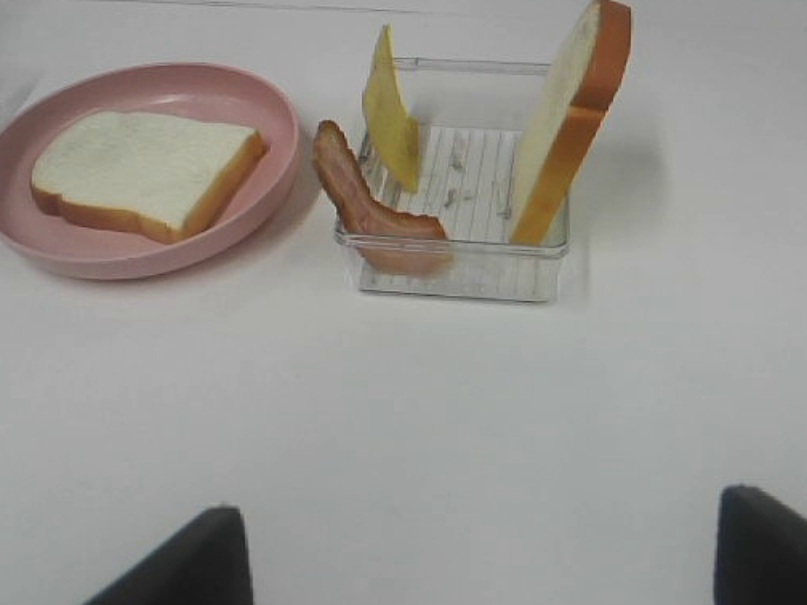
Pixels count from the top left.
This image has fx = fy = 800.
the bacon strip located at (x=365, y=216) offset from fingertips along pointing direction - 353mm
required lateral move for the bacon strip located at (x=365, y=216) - Left
